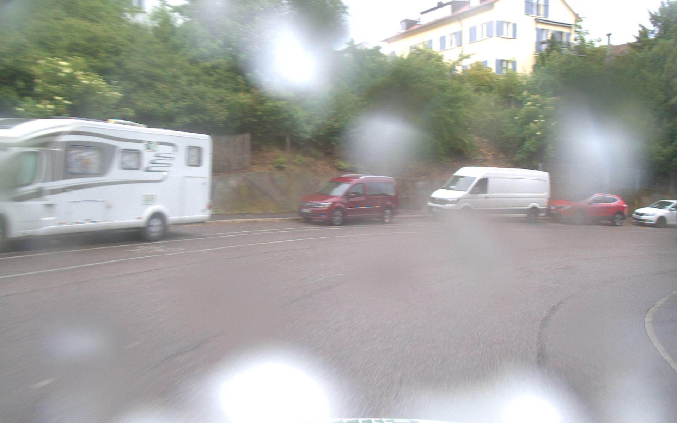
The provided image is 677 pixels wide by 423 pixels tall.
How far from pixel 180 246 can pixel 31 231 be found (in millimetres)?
3425

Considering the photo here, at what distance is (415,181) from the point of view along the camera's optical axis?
30.5 m

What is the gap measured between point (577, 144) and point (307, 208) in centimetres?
1961

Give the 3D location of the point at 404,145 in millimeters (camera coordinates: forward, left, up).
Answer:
(33019, -3506, 3459)

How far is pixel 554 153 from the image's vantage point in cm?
3649

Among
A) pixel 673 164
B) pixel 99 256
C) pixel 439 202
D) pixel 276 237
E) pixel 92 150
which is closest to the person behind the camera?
pixel 99 256

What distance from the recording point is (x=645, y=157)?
35.0m

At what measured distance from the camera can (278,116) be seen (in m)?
26.0

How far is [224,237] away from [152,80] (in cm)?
1071

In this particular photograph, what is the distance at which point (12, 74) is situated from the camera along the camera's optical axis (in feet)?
62.0

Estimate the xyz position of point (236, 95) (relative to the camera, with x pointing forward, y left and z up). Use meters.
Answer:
(25.58, 4.85, 4.83)

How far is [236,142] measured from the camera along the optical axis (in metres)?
24.2

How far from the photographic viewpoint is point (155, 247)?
13682mm

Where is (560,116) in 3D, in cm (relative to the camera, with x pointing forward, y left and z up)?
(3359, -1279, 513)

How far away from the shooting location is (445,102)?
3158 cm

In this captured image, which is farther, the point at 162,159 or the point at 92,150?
the point at 162,159

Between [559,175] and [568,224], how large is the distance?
8003 millimetres

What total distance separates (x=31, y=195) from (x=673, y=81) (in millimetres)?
36496

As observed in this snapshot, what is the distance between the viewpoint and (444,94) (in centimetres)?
3031

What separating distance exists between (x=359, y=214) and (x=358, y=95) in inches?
418

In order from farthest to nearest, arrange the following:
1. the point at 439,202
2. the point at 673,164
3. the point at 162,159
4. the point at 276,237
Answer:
the point at 673,164 → the point at 439,202 → the point at 276,237 → the point at 162,159

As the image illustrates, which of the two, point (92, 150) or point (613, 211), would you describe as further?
point (613, 211)

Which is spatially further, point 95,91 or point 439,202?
point 439,202
